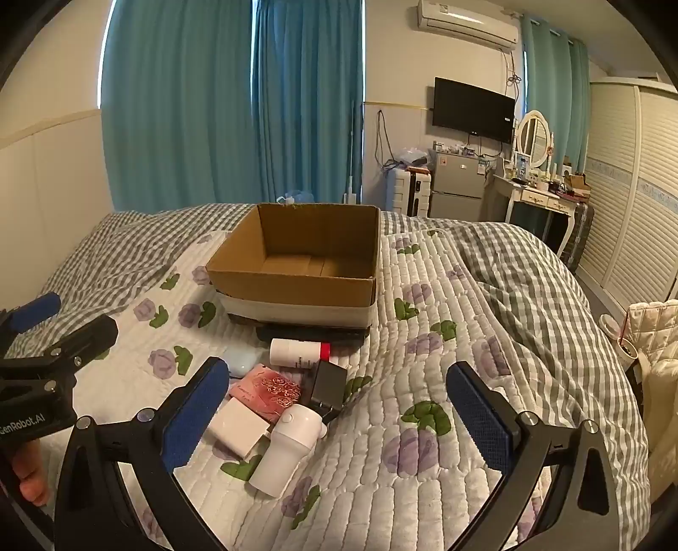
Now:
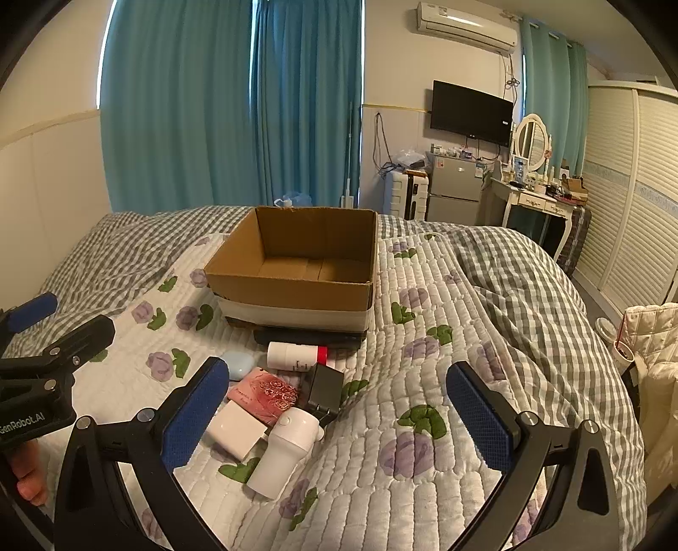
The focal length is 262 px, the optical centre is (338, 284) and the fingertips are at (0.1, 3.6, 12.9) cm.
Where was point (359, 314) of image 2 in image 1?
[362, 310]
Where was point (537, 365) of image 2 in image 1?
[542, 360]
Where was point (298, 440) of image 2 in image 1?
[301, 437]
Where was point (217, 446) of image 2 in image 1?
[218, 444]
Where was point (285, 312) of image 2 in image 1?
[287, 308]
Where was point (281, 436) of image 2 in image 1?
[283, 433]
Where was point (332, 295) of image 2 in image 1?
[335, 291]
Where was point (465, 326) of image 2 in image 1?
[469, 322]
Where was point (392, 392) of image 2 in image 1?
[396, 388]
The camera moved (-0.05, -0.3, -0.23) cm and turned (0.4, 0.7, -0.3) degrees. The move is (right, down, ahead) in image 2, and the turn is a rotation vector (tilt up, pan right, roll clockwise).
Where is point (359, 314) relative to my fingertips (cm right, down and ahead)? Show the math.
Match in image 1: (362, 310)
Lens distortion: small
Without the rotation = (362, 310) rotated by (-0.4, -0.7, 0.3) degrees = (359, 312)
Disparity in y = 312 − 314 = -2 px, too small to triangulate
Depth ≈ 32.2 cm
Right of the camera = (x − centre x) × depth / focal length = (359 − 338) × 32.2 / 262 = 2.6 cm
Down from the camera = (y − centre y) × depth / focal length = (314 − 284) × 32.2 / 262 = 3.7 cm
Offset = (right, down, depth) − fingertips = (2.6, 3.7, 32.2) − (0.1, 3.6, 12.9) = (2.5, 0.1, 19.3) cm
Between the fingers? no
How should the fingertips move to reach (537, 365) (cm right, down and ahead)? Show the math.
Match in image 1: (542, 360)
Lens distortion: too large to triangulate
Depth ≈ 20.5 cm
Right of the camera ≈ 20.8 cm
Down from the camera ≈ 8.4 cm
Offset = (right, down, depth) − fingertips = (20.8, 8.4, 20.5) − (0.1, 3.6, 12.9) = (20.7, 4.8, 7.6) cm
Between the fingers? no
